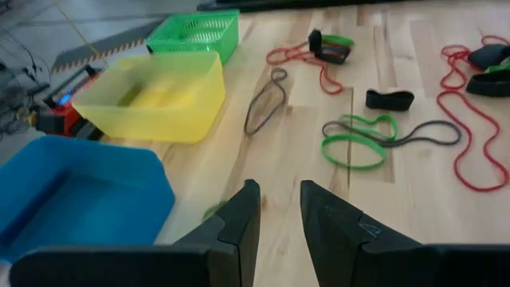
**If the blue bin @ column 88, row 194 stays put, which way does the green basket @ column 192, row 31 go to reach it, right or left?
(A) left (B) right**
A

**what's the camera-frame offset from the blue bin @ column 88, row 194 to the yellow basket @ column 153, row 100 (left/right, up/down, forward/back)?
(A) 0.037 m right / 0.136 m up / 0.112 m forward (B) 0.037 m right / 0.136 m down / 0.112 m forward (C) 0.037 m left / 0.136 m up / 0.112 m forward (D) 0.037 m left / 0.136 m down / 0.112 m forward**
A

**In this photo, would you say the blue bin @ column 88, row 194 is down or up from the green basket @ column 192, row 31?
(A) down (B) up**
A

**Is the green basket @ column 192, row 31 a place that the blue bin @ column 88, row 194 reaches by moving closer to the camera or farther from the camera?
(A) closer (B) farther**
B

